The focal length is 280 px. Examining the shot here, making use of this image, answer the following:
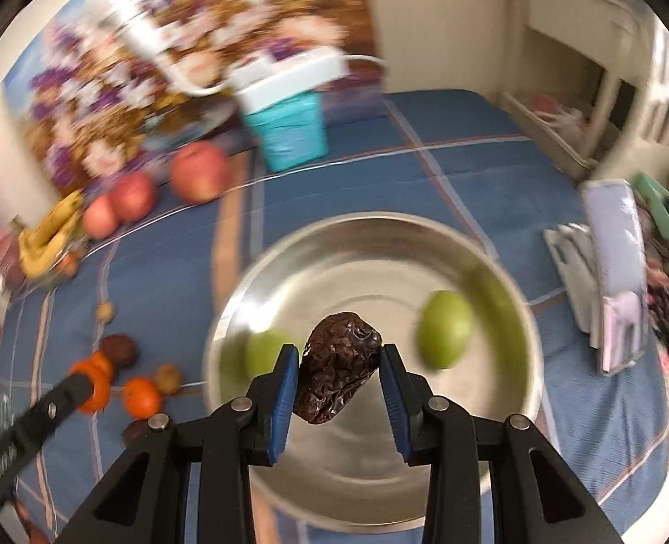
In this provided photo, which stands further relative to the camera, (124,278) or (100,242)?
(100,242)

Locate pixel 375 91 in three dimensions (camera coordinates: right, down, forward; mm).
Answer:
(56, -248, 320)

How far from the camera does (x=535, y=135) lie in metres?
0.335

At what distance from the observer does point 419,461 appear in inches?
2.46

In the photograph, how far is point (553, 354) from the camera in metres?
0.166

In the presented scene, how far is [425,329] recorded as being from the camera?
175mm

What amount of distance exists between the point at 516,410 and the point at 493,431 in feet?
0.349

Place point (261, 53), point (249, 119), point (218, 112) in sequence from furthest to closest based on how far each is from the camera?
1. point (218, 112)
2. point (249, 119)
3. point (261, 53)

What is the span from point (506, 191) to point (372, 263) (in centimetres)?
17.8

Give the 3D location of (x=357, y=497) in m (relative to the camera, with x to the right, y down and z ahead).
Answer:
(0.015, 0.148, 0.139)

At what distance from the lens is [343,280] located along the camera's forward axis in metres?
0.229

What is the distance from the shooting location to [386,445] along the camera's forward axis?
0.533ft

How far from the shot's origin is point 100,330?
0.814ft

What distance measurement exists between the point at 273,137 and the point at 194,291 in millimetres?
181

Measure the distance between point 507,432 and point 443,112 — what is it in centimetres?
41.9

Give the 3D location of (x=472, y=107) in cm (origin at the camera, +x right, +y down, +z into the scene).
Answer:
(22.0, -26.5, 34.9)

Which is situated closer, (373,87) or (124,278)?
(124,278)

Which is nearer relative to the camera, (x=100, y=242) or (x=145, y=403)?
(x=145, y=403)

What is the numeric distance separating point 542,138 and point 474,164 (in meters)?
0.204

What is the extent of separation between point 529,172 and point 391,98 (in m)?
0.247

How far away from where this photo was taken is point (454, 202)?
25.4 cm

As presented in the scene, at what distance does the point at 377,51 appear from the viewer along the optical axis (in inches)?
10.85

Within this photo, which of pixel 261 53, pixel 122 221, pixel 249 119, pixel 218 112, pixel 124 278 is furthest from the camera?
pixel 122 221
